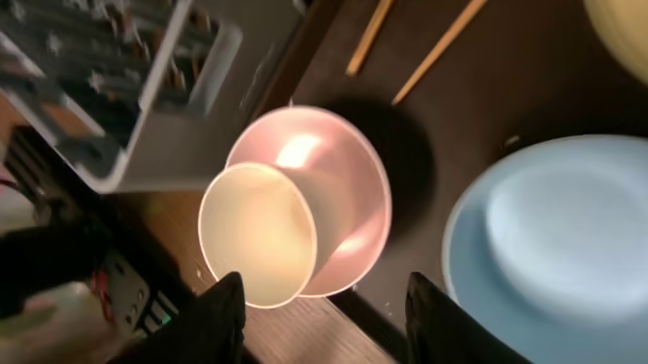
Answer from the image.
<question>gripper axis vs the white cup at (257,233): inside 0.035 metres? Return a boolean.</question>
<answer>false</answer>
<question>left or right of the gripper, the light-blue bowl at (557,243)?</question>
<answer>right</answer>
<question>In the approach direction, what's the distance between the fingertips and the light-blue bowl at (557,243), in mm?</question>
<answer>85</answer>
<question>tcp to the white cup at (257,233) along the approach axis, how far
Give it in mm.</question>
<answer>88</answer>
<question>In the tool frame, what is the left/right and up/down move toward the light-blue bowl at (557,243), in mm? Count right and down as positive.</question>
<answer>136, 40</answer>
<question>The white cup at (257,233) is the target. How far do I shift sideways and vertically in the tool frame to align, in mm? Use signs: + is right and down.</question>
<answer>-37, 35</answer>
